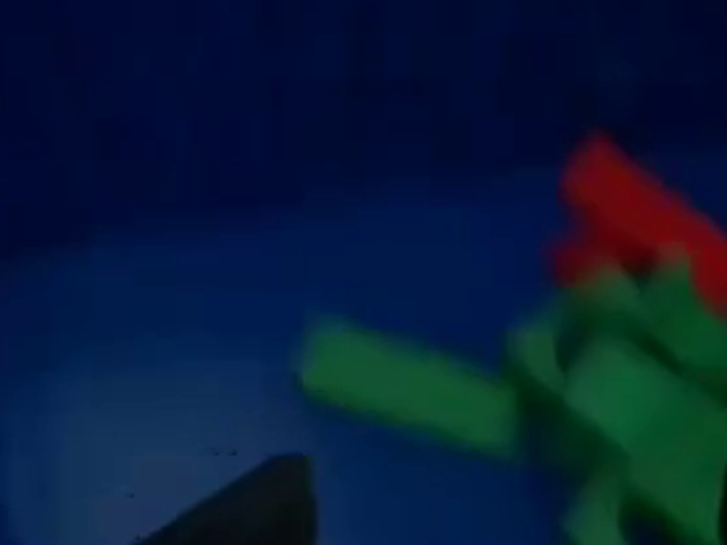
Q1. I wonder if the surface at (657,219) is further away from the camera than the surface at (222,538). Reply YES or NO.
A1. YES

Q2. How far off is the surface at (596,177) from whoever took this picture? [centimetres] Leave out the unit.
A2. 38.8

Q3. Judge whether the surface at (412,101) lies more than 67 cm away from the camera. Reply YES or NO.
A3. NO

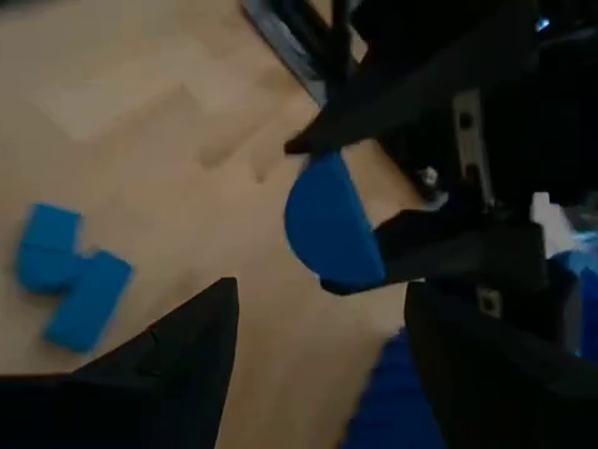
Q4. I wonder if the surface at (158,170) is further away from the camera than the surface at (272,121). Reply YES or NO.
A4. NO

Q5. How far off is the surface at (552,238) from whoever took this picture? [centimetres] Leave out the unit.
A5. 100.6

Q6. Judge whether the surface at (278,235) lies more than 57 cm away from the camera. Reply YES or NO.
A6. NO

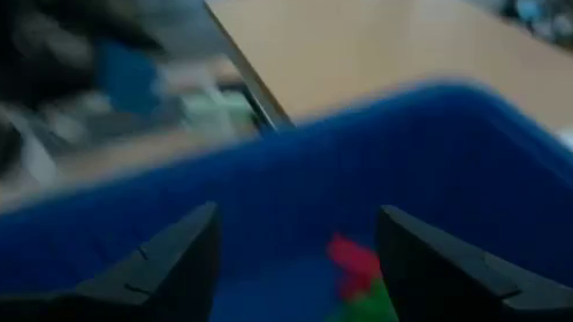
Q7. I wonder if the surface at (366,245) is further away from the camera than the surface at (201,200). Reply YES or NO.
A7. YES

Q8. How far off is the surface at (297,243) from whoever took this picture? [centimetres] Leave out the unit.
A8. 43.9

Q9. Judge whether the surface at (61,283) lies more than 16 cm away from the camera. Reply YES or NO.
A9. YES

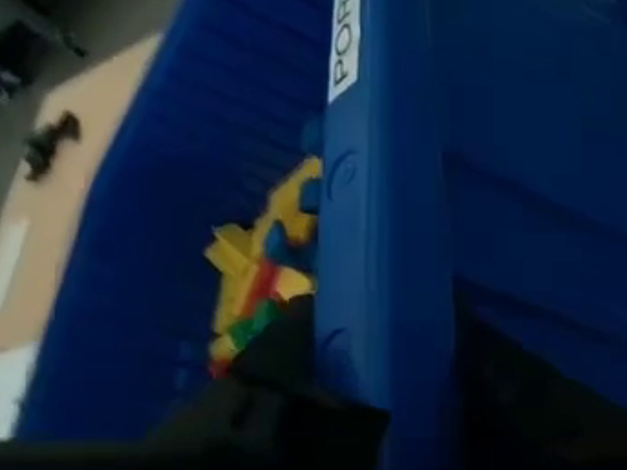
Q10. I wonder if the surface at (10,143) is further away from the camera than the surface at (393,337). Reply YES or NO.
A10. YES

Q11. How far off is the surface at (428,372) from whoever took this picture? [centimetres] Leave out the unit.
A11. 8.2

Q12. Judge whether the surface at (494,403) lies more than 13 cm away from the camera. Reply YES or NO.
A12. NO

